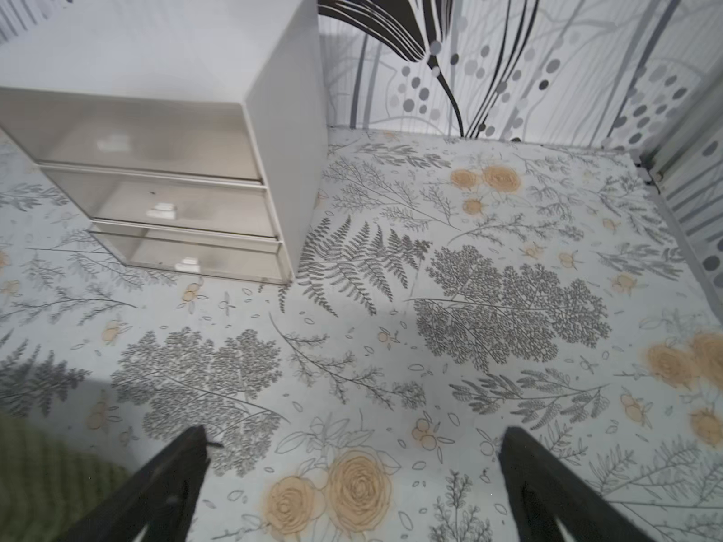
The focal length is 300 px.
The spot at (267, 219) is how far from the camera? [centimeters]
20.2
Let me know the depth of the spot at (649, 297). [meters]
0.261
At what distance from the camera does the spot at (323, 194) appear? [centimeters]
31.5
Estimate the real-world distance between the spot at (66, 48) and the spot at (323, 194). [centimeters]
20.0
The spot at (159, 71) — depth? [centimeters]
15.6
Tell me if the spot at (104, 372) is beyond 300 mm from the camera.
no
